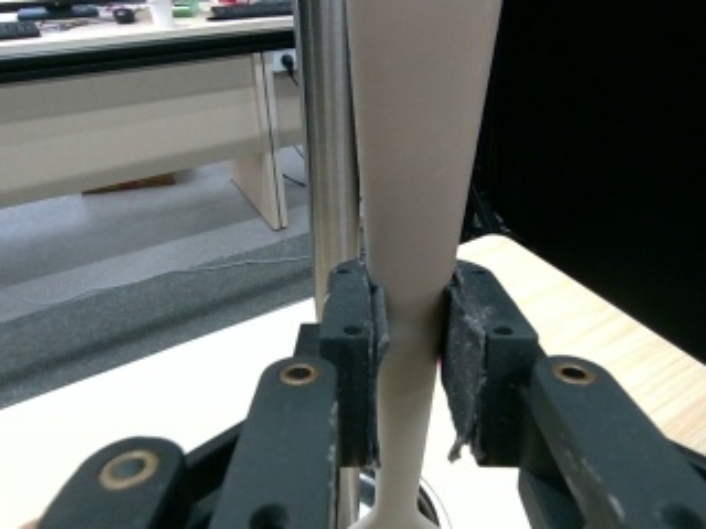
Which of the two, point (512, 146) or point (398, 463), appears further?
point (512, 146)

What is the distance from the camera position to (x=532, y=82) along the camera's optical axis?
1.126 meters

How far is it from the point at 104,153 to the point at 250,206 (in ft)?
2.342

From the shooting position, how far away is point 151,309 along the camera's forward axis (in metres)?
1.559

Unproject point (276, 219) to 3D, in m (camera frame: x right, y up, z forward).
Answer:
(-0.303, 0.181, 1.929)

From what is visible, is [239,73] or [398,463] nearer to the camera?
[398,463]

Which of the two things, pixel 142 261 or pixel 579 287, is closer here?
pixel 579 287

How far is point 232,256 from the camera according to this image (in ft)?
5.891

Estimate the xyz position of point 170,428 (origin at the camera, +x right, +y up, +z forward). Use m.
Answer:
(-0.153, -0.139, 0.408)

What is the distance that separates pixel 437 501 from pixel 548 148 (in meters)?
0.997

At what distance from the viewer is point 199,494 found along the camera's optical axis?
65 millimetres

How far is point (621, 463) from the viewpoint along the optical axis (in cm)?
5.4

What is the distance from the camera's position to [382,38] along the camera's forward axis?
0.066m

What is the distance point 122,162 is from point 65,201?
823 mm

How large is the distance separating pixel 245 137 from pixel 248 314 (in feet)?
2.030

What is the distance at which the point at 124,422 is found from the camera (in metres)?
0.413

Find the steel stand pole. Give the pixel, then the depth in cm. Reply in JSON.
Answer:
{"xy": [329, 144], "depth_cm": 16.4}

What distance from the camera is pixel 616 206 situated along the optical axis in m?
1.014
